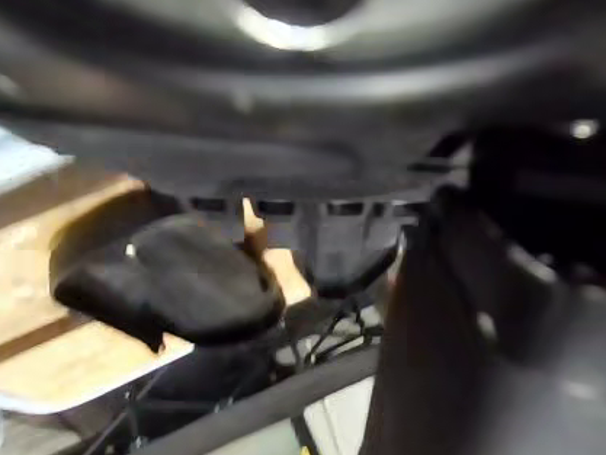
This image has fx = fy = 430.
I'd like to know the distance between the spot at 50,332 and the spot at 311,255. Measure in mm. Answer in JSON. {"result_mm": 434}
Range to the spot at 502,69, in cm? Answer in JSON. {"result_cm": 4.7}
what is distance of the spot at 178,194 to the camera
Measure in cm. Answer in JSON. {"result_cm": 7.9}
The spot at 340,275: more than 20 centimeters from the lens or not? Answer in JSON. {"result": false}
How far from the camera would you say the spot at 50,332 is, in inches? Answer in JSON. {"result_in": 17.2}
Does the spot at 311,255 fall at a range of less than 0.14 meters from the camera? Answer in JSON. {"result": true}
